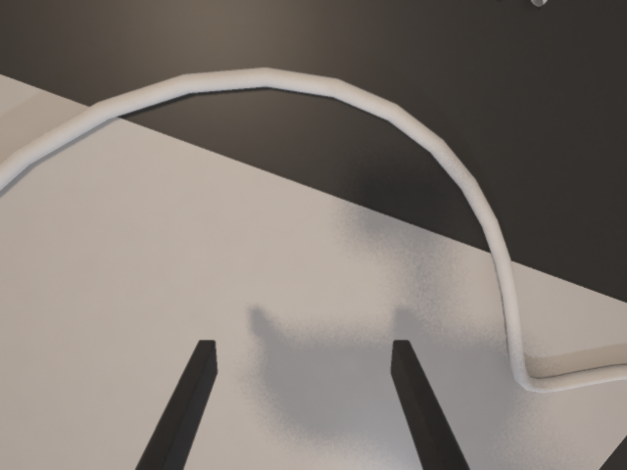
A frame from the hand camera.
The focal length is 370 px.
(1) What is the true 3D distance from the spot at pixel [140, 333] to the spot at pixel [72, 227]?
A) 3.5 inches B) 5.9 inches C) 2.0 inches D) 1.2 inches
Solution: C)
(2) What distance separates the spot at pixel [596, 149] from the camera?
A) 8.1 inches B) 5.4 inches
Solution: B)
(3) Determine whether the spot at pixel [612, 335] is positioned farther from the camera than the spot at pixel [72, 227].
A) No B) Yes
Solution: B)
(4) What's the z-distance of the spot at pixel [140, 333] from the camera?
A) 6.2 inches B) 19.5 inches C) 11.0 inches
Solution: A)
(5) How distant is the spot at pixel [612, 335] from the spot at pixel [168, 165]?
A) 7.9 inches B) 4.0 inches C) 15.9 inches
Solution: A)
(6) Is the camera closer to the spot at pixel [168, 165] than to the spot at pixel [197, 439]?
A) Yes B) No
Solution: A)
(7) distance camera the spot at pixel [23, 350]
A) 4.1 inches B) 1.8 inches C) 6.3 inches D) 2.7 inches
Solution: C)
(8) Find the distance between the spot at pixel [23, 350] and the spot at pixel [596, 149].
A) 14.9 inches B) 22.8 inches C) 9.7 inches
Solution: C)
